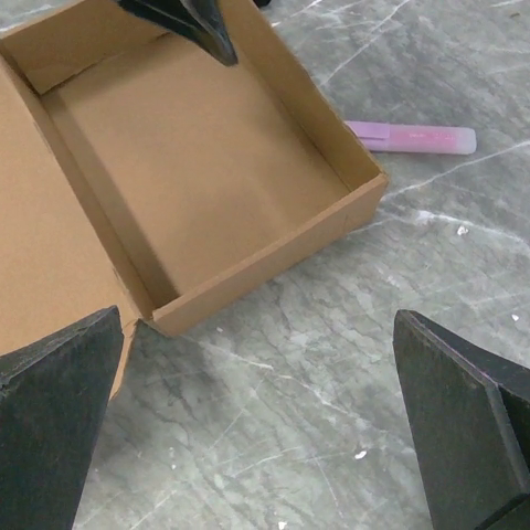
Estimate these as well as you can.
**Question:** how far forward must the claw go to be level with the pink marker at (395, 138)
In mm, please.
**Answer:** About 249 millimetres, forward only.

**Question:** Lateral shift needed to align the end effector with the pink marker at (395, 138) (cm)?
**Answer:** Best guess: 10.3 centimetres right.

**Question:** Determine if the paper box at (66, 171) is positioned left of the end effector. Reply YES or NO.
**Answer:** YES

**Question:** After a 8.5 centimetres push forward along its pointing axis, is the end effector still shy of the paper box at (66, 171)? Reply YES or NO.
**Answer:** YES

